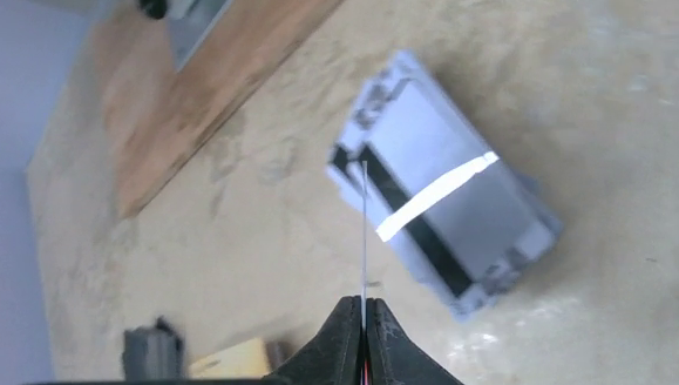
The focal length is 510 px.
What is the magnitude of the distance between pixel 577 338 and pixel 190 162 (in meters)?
0.34

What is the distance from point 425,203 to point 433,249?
1.9 centimetres

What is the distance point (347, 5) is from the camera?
30.0 centimetres

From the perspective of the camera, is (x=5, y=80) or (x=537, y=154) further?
(x=5, y=80)

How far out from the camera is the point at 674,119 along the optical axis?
0.17 metres

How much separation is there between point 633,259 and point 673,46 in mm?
78

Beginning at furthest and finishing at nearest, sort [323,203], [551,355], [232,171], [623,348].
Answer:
[232,171] > [323,203] > [551,355] > [623,348]

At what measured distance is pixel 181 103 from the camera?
1.395 feet

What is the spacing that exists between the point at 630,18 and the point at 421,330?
166mm

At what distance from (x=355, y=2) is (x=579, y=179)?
0.541 feet

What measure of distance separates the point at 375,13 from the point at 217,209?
20.3 cm

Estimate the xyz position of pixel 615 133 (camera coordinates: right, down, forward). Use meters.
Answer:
(0.105, -0.023, 0.189)

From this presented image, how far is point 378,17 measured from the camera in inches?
11.11

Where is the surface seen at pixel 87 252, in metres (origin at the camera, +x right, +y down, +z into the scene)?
(-0.308, 0.075, 0.638)

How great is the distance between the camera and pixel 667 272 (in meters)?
0.17

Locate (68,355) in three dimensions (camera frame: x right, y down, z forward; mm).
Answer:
(-368, 222, 700)

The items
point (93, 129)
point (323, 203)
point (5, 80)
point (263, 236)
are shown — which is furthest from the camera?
point (5, 80)

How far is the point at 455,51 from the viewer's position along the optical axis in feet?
0.80

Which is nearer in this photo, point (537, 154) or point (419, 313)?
point (537, 154)

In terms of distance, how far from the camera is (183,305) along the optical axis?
45.0 cm

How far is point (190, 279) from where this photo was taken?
17.35 inches

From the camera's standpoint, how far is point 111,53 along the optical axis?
542 mm
